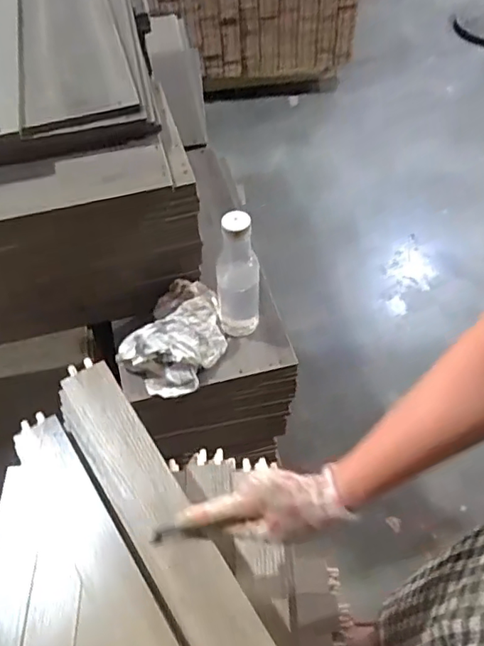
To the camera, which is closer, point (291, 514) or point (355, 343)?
point (291, 514)

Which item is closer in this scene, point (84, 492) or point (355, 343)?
point (84, 492)

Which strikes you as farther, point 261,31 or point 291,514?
point 261,31

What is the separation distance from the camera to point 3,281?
79.5 cm

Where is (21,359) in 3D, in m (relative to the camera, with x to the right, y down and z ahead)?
(-0.358, 0.061, 0.878)

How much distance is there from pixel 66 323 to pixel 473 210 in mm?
1376

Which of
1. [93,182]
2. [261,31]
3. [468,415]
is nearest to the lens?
[468,415]

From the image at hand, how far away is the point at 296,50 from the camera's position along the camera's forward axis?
208.9 cm

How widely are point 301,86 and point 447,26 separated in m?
0.648

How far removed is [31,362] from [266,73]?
5.345 feet

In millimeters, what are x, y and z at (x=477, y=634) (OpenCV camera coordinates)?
(202, 268, 449)

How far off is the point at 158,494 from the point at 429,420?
0.263 m

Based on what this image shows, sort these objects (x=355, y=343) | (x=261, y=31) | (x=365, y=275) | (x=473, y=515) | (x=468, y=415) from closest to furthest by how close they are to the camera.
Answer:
(x=468, y=415) → (x=473, y=515) → (x=355, y=343) → (x=365, y=275) → (x=261, y=31)

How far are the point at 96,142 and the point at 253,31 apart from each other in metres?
1.422

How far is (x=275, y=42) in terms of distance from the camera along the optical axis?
2063 millimetres

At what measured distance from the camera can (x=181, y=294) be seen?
33.09 inches

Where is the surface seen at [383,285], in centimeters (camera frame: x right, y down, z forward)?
(41.4, -10.2, 168.1)

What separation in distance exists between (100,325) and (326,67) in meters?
1.627

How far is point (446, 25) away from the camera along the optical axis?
236.1 centimetres

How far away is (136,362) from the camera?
0.815m

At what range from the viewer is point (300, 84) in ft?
7.202

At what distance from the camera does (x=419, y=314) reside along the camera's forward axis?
1.567 meters

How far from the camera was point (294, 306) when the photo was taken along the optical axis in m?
1.680
